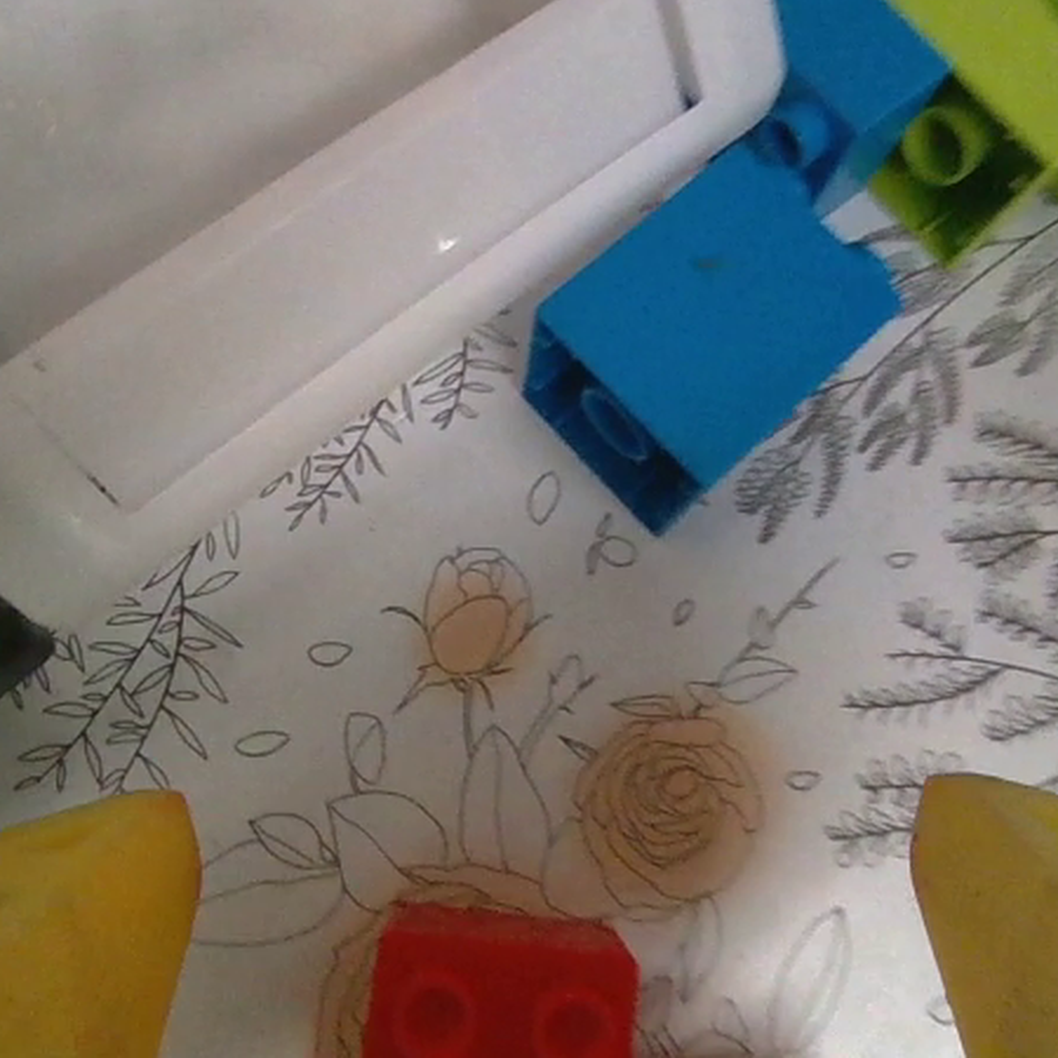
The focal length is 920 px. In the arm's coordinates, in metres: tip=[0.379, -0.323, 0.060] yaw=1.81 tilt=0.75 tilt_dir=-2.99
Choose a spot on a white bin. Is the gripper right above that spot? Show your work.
White bin: at (135, 198)
Going straight down, the gripper lands at: (532, 815)
Offset right in the image: about -0.064 m
Offset up in the image: about 0.096 m
Image right, in the arm's axes = (cos(yaw), sin(yaw)) = (cos(1.81), sin(1.81)) = (-0.237, 0.972)
Image up, in the arm's axes = (-sin(yaw), cos(yaw)) = (-0.972, -0.237)
Move = offset right * image right + offset up * image up = -0.064 * (-0.237, 0.972) + 0.096 * (-0.972, -0.237) = (-0.078, -0.085) m
New position = tip + move = (0.379, -0.323) + (-0.078, -0.085) = (0.301, -0.408) m
Distance to move = sqrt((-0.078)^2 + (-0.085)^2) = 0.115 m
Lined up (within 0.02 m)? 0.115 >= 0.02, so no
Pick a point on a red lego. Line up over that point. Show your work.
Red lego: at (469, 981)
Going straight down, the gripper lands at: (532, 815)
Offset right in the image: about -0.008 m
Offset up in the image: about -0.018 m
Image right, in the arm's axes = (cos(yaw), sin(yaw)) = (cos(1.81), sin(1.81)) = (-0.237, 0.972)
Image up, in the arm's axes = (-sin(yaw), cos(yaw)) = (-0.972, -0.237)
Move = offset right * image right + offset up * image up = -0.008 * (-0.237, 0.972) + (-0.018) * (-0.972, -0.237) = (0.019, -0.004) m
New position = tip + move = (0.379, -0.323) + (0.019, -0.004) = (0.398, -0.327) m
Distance to move = sqrt(0.019^2 + (-0.004)^2) = 0.019 m
Lined up before the move (within 0.02 m)? 0.019 < 0.02, so yes
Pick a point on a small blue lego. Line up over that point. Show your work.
Small blue lego: at (682, 346)
Going straight down, the gripper lands at: (532, 815)
Offset right in the image: about 0.018 m
Offset up in the image: about 0.057 m
Image right, in the arm's axes = (cos(yaw), sin(yaw)) = (cos(1.81), sin(1.81)) = (-0.237, 0.972)
Image up, in the arm's axes = (-sin(yaw), cos(yaw)) = (-0.972, -0.237)
Move = offset right * image right + offset up * image up = 0.018 * (-0.237, 0.972) + 0.057 * (-0.972, -0.237) = (-0.060, 0.004) m
New position = tip + move = (0.379, -0.323) + (-0.060, 0.004) = (0.319, -0.319) m
Distance to move = sqrt((-0.060)^2 + 0.004^2) = 0.060 m
Lined up before the move (within 0.02 m)? 0.060 >= 0.02, so no
